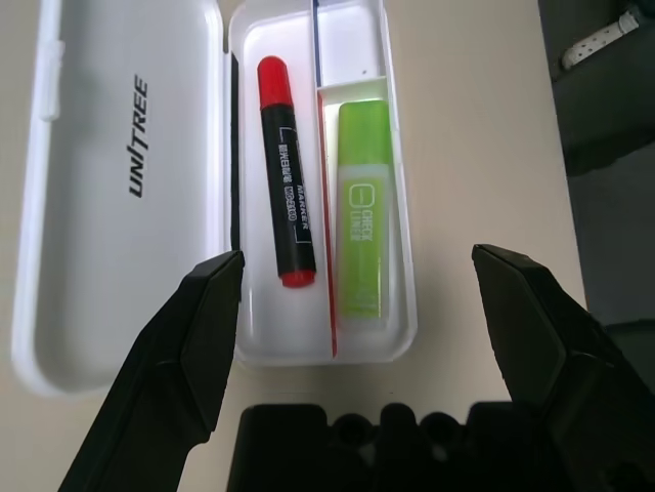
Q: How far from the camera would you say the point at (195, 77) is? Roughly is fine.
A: 20 centimetres
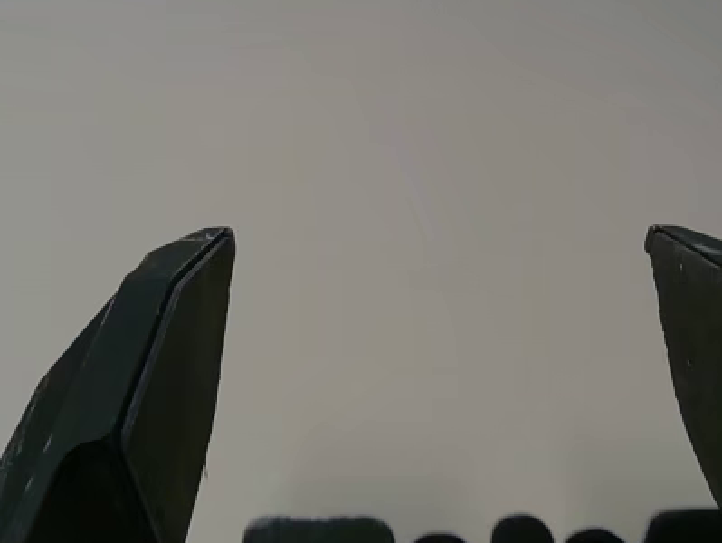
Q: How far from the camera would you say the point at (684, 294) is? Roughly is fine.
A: 11 centimetres
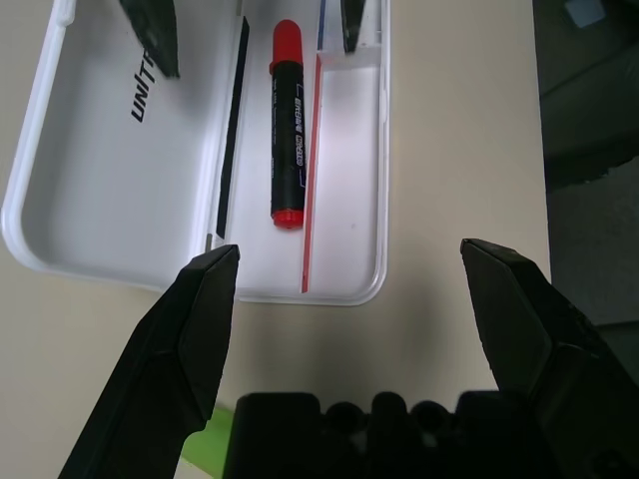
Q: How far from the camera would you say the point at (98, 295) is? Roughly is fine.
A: 21 centimetres
